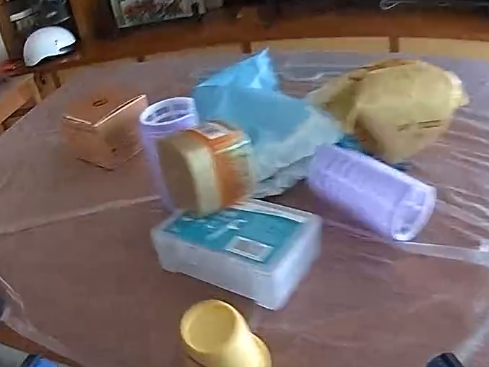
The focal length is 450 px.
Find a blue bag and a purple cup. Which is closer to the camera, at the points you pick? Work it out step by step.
Blue bag: at (259, 115), depth: about 29.4 cm
Purple cup: at (371, 192), depth: about 24.1 cm
Compare the depths: 24.1 < 29.4
Closer: purple cup
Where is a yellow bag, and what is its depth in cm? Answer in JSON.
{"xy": [400, 104], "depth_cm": 25.9}
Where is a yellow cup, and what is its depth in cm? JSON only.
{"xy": [224, 350], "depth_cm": 17.1}
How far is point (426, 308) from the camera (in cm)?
21.5
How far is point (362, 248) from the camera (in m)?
0.254
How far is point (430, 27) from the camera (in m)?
1.497
